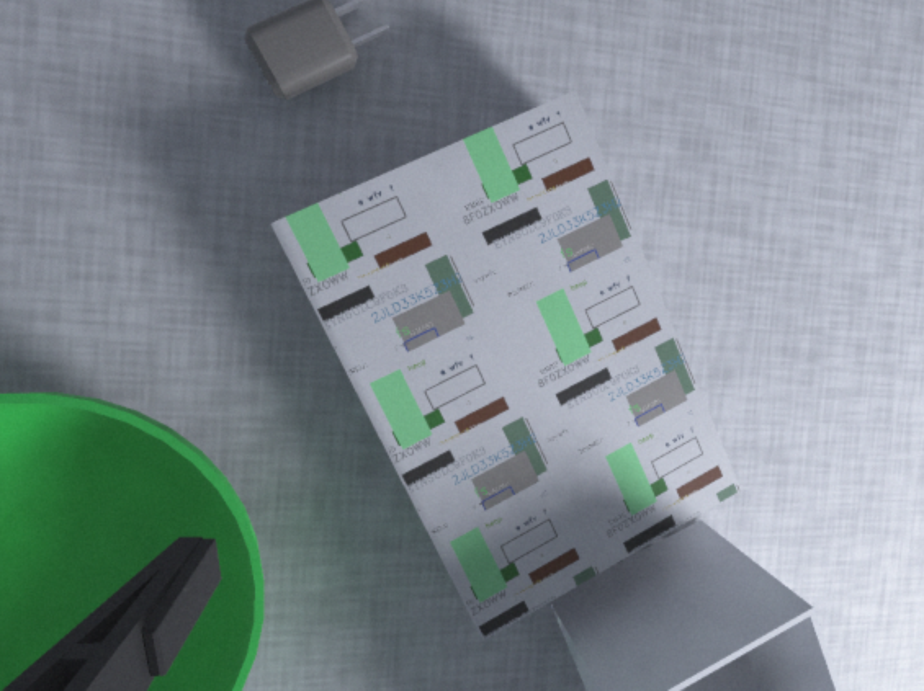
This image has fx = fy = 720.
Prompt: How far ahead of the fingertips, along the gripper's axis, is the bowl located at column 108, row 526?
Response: 14.2cm

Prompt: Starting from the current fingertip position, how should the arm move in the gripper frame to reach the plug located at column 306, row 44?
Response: 8.6cm to the left, then 8.1cm up, then 18.6cm forward

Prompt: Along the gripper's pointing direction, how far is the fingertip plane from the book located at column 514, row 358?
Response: 16.0cm

